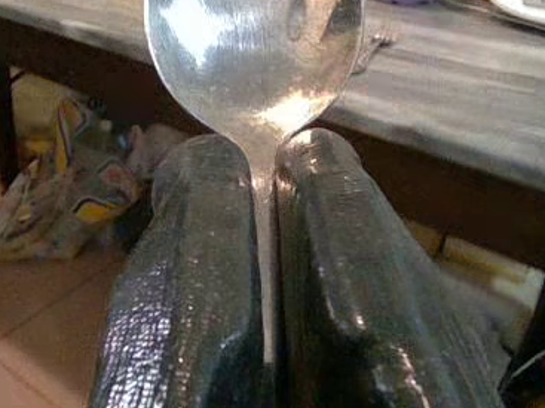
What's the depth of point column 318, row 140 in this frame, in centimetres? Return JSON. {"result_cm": 9.3}
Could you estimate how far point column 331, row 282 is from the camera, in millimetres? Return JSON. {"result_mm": 64}
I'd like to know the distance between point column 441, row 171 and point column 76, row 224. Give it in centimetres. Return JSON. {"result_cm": 94.0}
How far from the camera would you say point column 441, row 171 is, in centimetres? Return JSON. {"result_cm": 46.9}
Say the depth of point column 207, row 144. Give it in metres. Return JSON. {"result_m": 0.092}
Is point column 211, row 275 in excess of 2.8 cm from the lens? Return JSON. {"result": true}
